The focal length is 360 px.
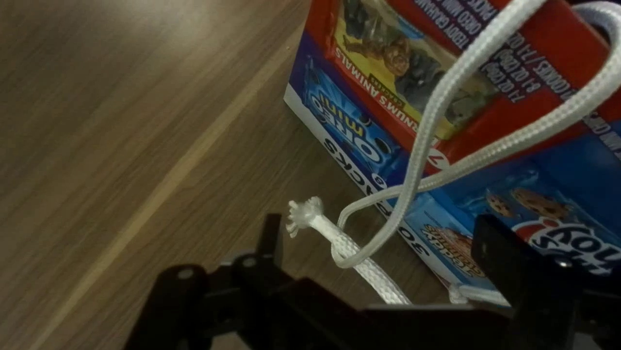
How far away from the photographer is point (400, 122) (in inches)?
7.46

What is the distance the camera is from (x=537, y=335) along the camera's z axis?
0.076 m

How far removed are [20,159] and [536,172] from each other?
0.333 meters

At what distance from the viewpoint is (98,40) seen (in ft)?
0.960

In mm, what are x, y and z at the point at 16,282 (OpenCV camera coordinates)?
(-212, 75, 255)

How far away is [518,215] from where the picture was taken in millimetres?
171

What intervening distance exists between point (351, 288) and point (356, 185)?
0.296 feet

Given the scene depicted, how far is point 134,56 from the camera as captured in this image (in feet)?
0.976

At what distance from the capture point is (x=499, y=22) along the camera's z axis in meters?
0.101

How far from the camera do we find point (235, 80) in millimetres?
315

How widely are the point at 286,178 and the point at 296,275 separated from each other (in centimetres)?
8.3

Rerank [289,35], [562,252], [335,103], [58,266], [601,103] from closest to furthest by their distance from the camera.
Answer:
1. [601,103]
2. [562,252]
3. [335,103]
4. [58,266]
5. [289,35]

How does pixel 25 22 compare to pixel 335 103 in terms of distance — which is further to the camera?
pixel 25 22

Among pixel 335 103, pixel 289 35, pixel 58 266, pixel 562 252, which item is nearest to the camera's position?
pixel 562 252

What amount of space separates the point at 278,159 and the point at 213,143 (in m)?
0.057

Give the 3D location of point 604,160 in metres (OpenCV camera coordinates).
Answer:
(0.100, -0.006, 0.122)

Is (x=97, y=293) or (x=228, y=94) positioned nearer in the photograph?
(x=97, y=293)

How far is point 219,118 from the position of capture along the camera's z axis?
0.306 metres

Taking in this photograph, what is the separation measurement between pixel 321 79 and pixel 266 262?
0.476ft

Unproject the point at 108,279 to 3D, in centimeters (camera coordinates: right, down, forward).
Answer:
(-15.4, 7.7, 26.9)

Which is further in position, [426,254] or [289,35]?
[289,35]

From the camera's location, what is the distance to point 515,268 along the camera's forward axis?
12.9 centimetres

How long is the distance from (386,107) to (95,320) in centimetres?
25.6
